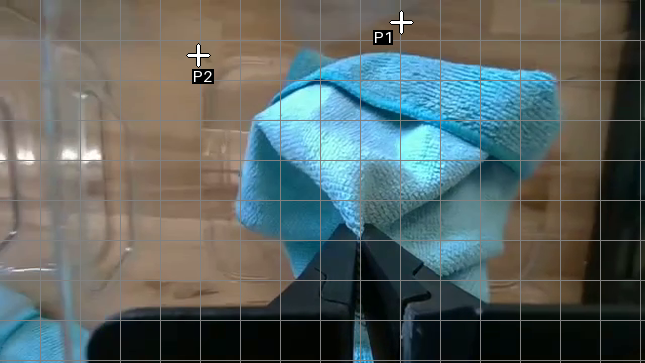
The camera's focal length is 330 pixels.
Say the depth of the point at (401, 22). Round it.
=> 20 centimetres
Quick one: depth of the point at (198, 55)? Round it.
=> 20 centimetres
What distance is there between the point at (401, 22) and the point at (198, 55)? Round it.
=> 13 centimetres
